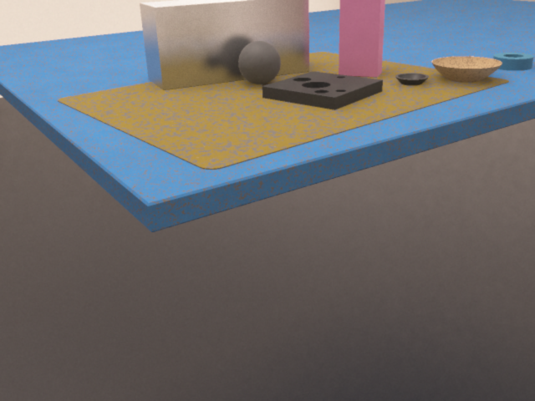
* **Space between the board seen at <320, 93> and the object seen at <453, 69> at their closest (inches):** 4.1in
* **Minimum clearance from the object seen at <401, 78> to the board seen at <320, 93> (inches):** 1.8in
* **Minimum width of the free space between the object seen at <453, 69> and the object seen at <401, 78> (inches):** 0.7in
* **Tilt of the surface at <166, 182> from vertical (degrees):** 90 degrees
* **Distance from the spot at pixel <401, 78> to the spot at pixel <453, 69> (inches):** 3.1in
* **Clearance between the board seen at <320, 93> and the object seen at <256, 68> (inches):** 1.3in
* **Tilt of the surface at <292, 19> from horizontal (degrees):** 90 degrees
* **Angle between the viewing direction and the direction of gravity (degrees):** 66 degrees
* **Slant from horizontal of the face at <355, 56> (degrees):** 90 degrees
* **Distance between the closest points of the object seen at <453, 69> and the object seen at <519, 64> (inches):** 2.2in
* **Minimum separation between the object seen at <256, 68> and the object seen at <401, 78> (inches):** 7.0in
